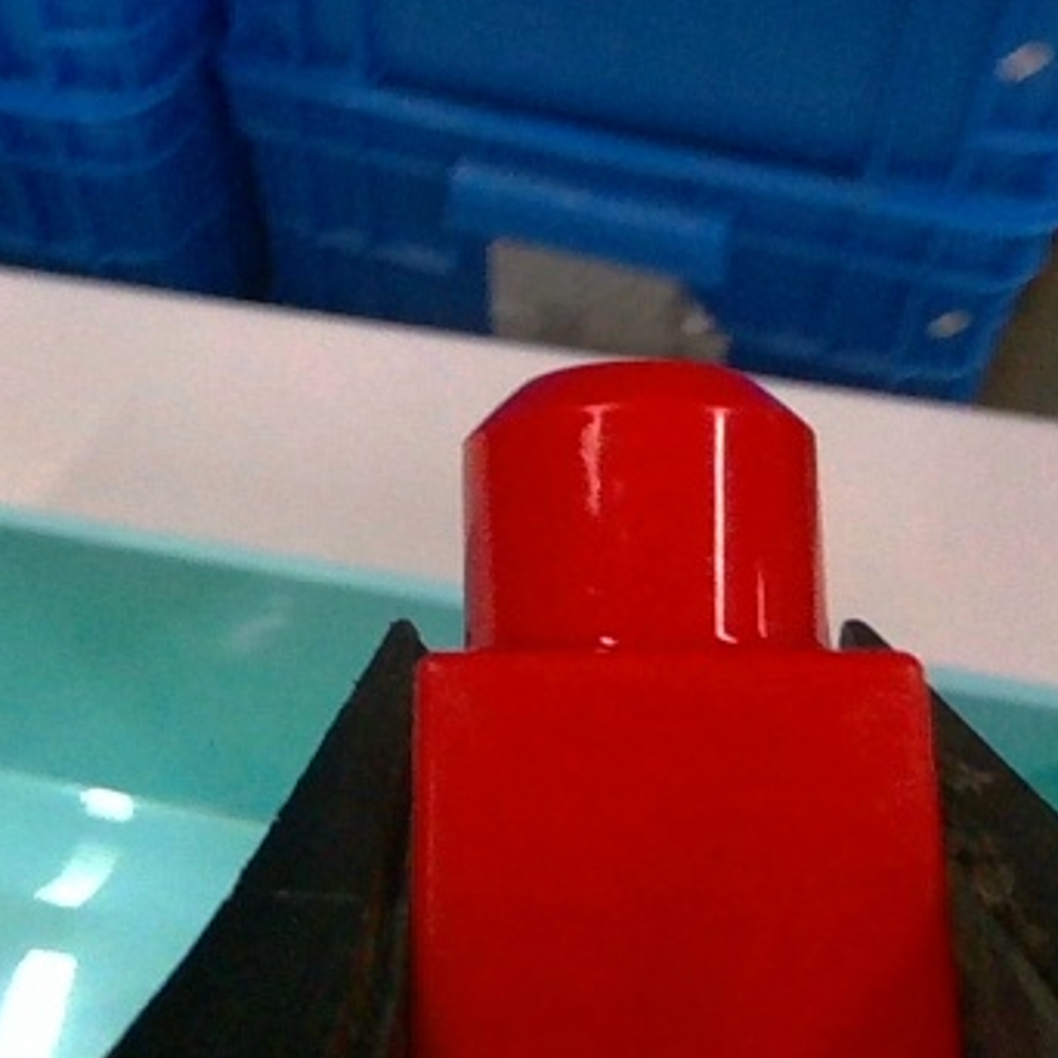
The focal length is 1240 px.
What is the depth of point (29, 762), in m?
0.310
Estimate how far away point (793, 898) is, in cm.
7.0
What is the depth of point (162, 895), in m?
0.293
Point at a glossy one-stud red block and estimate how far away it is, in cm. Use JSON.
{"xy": [675, 833], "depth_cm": 7.1}
